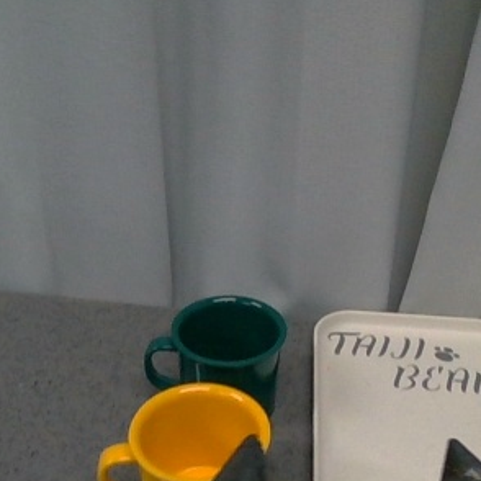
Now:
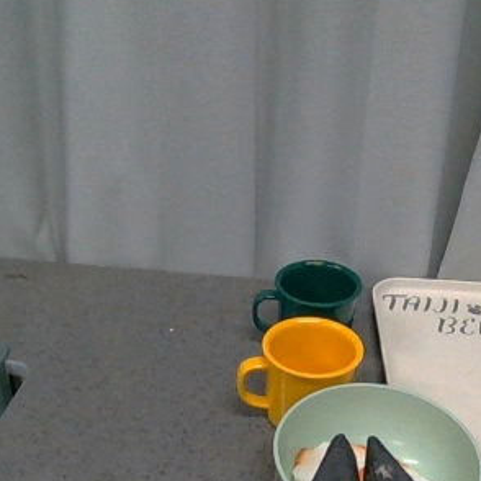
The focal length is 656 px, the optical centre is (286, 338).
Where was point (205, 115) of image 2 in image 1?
[93, 103]
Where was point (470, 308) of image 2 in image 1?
[438, 352]
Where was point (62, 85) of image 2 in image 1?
out of view
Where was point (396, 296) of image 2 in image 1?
[346, 335]
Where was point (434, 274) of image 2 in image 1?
[396, 305]
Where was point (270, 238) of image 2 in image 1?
[191, 257]
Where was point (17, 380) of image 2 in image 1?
out of view
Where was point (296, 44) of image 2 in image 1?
[207, 10]
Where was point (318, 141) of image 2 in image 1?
[242, 138]
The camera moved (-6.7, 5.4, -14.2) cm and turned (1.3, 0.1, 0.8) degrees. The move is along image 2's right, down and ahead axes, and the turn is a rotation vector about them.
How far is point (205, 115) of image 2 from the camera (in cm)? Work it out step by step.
Same point in image 1: (93, 103)
Lens distortion: small
Corrected for the turn = (93, 103) rotated by (-1.3, -0.1, -0.8) degrees = (90, 122)
Disparity in x = 90 - 205 = -115 px
Pixels from centre = 90 - 286 = -196 px
Depth = (focal length · move right - pixels from centre · move ahead) / disparity = (656 · (-6.7) - (-196) · (-14.2)) / (-115) = (-4395.2 - 2783.2) / (-115) = -7178.4 / (-115) = 62.4 cm
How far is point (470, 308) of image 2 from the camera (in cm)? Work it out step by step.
Same point in image 1: (438, 352)
Lens distortion: small
Corrected for the turn = (438, 352) rotated by (-1.3, -0.1, -0.8) degrees = (437, 365)
Disparity in y = 365 - 308 = 57 px
Pixels from centre = 365 - 338 = 27 px
Depth = (focal length · move down - pixels from centre · move ahead) / disparity = (656 · 5.4 - 27 · (-14.2)) / 57 = (3542.4 - (-383.4)) / 57 = 3925.8 / 57 = 68.9 cm
